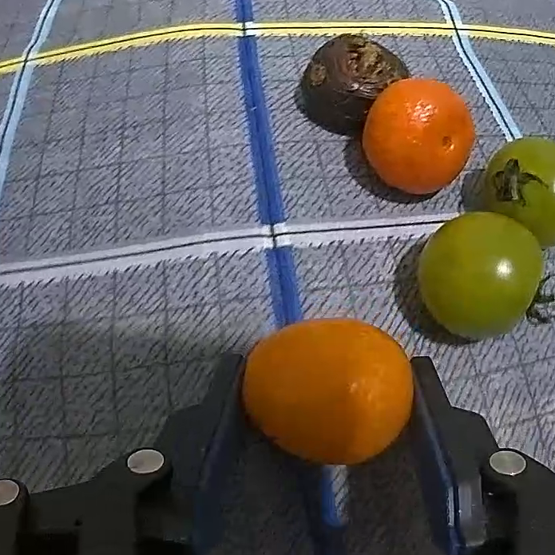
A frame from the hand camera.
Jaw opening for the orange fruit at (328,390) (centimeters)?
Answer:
about 3.7 centimeters
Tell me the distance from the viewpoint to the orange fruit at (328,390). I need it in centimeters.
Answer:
about 9.5 centimeters
